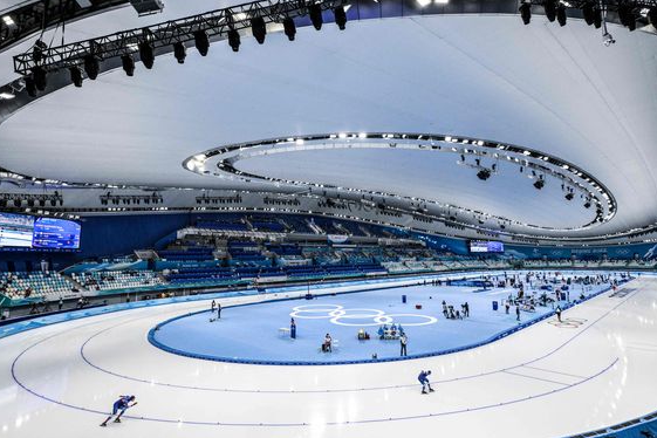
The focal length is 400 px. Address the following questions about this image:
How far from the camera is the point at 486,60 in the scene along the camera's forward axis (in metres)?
11.4

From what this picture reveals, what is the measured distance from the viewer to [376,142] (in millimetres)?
22552

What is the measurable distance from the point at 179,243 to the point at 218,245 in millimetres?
4410

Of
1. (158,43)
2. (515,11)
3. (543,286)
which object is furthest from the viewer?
(543,286)

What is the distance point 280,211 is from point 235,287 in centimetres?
1991

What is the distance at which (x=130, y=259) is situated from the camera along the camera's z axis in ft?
134

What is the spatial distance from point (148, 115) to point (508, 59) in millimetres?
13770

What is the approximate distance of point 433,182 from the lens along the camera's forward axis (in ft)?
112

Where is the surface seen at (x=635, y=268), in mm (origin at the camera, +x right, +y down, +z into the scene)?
(52775, 8548, 64624)

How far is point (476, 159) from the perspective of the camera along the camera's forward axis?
25.2m

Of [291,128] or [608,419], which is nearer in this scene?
[608,419]

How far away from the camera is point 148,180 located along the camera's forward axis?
32.4 metres

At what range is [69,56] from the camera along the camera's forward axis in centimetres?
1092

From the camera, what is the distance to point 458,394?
11.3 metres

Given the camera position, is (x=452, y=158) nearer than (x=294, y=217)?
Yes

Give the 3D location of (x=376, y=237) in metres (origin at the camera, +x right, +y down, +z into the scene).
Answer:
(8.69, 3.18, 70.25)

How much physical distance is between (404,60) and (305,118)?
286 inches

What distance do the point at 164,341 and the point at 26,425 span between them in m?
9.75

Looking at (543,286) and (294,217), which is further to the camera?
(294,217)

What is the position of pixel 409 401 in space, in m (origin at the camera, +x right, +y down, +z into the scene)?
(2.25, 5.00, 10.92)

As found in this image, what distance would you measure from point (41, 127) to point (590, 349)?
24.5 m

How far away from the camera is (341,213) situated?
206 feet

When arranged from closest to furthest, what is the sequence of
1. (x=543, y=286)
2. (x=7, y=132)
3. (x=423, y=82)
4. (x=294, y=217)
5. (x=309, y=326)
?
(x=423, y=82) < (x=7, y=132) < (x=309, y=326) < (x=543, y=286) < (x=294, y=217)
